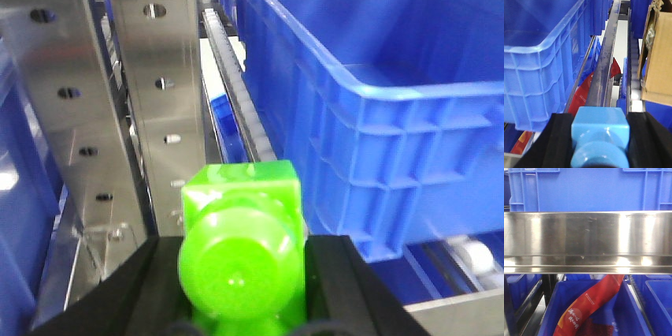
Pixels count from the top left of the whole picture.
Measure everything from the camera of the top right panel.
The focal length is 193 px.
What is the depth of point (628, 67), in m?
0.538
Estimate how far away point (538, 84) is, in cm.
27.5
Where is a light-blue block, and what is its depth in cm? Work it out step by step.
Position in the image: (599, 123)
Edge pixels: (572, 139), (629, 140)
Size in the image = sqrt((629 - 572)^2 + (140 - 139)^2) = 57 px
True size ≈ 2.7 cm
Depth = focal length * true size / size in the image = 193 * 2.7 / 57 = 9.1 cm
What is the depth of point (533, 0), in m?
0.619
